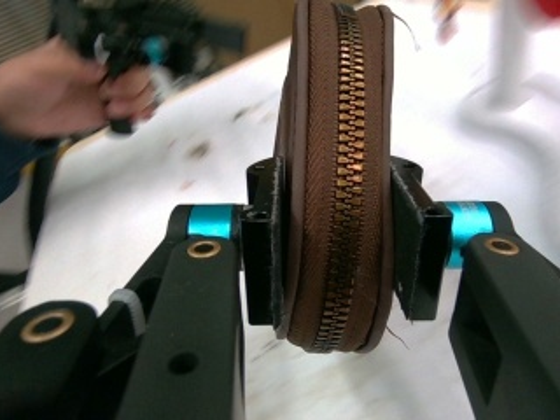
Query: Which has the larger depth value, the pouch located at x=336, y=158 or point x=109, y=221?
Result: Point x=109, y=221
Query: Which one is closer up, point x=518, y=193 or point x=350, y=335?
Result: Point x=350, y=335
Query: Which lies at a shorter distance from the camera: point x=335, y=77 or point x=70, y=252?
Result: Point x=335, y=77
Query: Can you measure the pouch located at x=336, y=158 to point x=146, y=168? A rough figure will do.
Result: 35 cm
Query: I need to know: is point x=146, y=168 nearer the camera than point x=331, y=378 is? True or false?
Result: False
